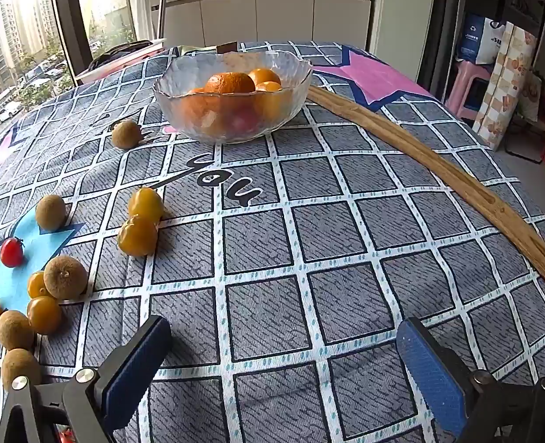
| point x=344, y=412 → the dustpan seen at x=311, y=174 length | Not found. |
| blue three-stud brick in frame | No. |
| camera depth of the long wooden board seen at x=447, y=177 | 16.7 cm. |
